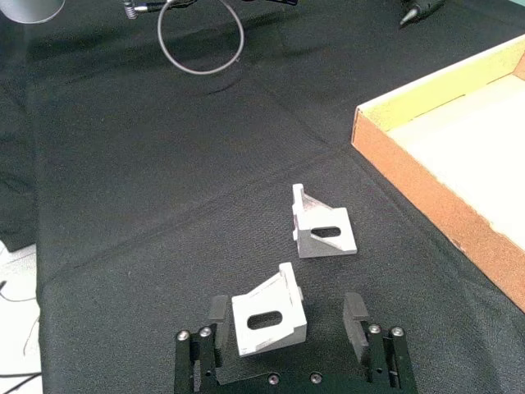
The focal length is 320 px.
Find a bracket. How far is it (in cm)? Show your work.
Location: (277, 297)
Edges: (260, 285), (276, 348)
Size in the image = sqrt((276 - 260)**2 + (348 - 285)**2) = 65 px
Actual size ~ 3.6 cm
Distance = focal length * actual size / size in the image = 320 * 3.6 / 65 = 17.7 cm
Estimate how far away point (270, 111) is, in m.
0.321
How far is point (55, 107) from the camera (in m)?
0.352
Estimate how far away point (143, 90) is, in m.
0.359
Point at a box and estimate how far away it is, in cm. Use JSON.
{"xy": [444, 135], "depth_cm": 28.1}
